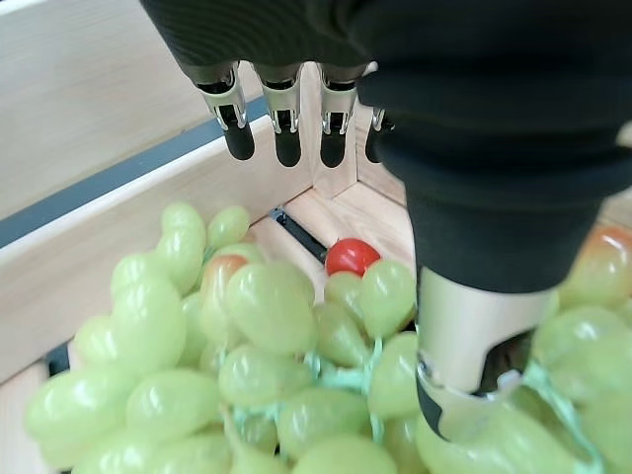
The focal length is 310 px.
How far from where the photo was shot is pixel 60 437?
12.0 cm

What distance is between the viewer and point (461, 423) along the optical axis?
7.7 cm

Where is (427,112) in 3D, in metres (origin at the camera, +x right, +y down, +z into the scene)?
(0.016, -0.022, 0.048)

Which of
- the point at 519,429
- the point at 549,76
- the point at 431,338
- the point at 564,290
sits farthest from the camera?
the point at 564,290

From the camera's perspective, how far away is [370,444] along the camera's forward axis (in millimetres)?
100

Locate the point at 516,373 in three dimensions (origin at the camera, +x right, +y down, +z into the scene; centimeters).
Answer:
(4.3, 2.6, 6.9)

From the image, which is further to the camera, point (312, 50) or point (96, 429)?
point (96, 429)

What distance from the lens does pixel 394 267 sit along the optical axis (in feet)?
0.441

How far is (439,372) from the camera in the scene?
0.072 m

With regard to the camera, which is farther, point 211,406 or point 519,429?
point 211,406

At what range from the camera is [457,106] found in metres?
0.045

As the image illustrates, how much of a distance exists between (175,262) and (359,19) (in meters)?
0.148

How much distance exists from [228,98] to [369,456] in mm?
143

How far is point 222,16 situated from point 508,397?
112 millimetres

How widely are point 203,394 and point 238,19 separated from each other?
0.395 ft

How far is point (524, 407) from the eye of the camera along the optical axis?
0.316 feet

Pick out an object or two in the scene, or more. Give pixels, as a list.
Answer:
- small red fruit [350,255]
- peach-coloured fruit [604,259]

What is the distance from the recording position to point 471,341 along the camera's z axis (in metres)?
0.064
